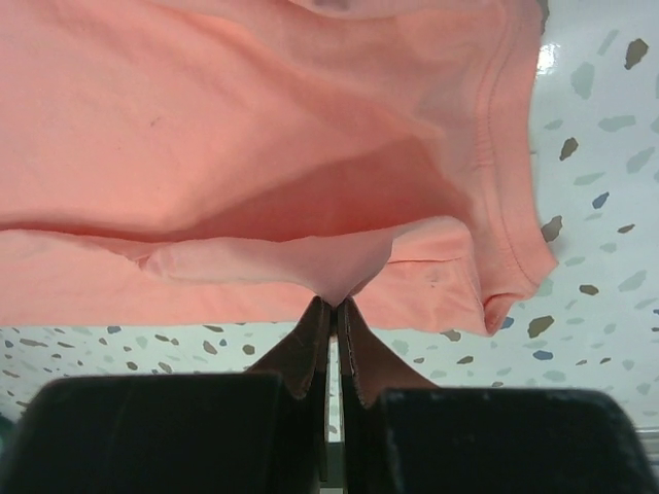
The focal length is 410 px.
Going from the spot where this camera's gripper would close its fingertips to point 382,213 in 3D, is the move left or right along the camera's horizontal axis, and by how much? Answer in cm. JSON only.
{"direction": "right", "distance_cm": 2.9}

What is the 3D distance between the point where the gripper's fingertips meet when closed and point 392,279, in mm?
132

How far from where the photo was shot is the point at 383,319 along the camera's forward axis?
11.90 inches

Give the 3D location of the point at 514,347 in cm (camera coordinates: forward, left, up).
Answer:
(32.0, -14.0, -7.5)

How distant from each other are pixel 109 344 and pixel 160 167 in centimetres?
23.5

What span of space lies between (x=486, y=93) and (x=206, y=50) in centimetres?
14.3

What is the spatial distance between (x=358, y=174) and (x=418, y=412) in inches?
8.47

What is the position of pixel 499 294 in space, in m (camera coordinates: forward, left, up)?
(0.273, -0.109, -0.028)

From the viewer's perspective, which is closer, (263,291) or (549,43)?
(549,43)

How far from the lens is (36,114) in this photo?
242 millimetres

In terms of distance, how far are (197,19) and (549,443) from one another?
226 mm

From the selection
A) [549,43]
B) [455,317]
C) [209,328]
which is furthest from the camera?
[209,328]

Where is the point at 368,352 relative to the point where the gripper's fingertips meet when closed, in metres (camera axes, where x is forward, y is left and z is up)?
(-0.060, -0.008, -0.004)

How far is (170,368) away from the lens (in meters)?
0.413

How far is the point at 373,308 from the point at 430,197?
0.320 feet

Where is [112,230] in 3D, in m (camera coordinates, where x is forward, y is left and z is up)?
(0.294, 0.165, 0.017)

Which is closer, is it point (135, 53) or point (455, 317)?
point (135, 53)

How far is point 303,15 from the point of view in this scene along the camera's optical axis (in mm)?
184

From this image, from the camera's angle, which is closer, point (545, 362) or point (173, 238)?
point (173, 238)

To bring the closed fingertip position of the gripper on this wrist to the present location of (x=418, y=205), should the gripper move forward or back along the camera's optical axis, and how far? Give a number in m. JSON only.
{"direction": "forward", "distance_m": 0.094}

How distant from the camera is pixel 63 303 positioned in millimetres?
357

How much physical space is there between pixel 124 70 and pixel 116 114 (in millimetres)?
29

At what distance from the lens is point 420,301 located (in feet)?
0.922

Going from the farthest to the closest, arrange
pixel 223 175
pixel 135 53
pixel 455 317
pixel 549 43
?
pixel 455 317, pixel 223 175, pixel 135 53, pixel 549 43

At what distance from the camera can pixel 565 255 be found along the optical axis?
0.843 ft

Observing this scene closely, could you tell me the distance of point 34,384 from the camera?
48.1 centimetres

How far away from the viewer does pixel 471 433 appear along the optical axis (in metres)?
0.031
